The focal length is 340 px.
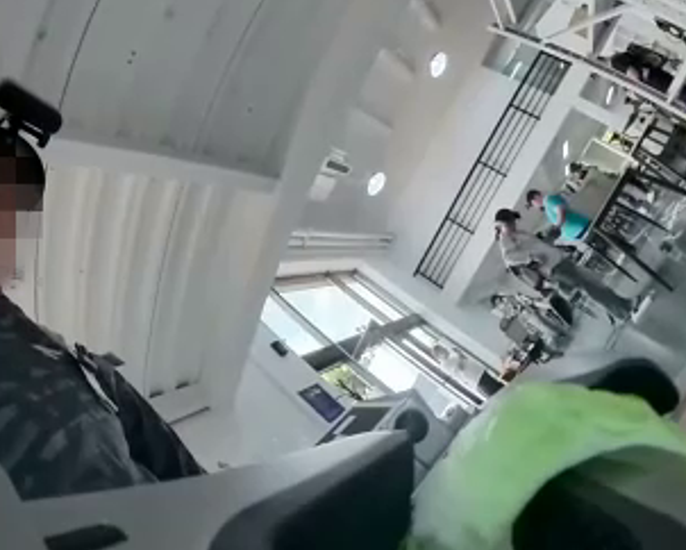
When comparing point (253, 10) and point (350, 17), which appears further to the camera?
point (350, 17)

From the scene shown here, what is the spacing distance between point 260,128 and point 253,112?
0.386 ft

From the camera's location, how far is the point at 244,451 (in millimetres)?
2684

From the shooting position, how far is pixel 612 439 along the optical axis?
60mm

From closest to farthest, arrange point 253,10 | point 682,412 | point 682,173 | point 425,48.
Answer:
point 682,412 → point 253,10 → point 682,173 → point 425,48

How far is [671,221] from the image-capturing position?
2.161 m

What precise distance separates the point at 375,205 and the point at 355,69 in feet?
15.113

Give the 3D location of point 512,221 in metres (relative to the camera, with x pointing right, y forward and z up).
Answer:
(1.451, 2.711, 0.480)

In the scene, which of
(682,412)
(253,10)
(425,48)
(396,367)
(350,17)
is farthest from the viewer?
(425,48)

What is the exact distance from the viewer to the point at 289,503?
0.222ft

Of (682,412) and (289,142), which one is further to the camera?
(289,142)

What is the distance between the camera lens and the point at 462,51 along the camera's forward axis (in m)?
5.083

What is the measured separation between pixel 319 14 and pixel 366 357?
4047mm

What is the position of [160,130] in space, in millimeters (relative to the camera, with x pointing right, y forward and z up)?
(-940, 1666, 689)

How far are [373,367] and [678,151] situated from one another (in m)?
4.821

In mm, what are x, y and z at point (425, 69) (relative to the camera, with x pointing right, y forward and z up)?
(1267, 5452, 3678)

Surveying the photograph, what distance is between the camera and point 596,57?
111.7 centimetres

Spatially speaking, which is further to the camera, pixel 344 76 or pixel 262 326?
pixel 262 326

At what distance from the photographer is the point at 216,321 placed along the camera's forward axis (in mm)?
2635

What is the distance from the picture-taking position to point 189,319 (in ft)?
8.311

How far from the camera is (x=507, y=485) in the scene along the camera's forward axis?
2.75 inches

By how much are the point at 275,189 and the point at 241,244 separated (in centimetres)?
44.2

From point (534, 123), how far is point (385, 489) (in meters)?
6.353
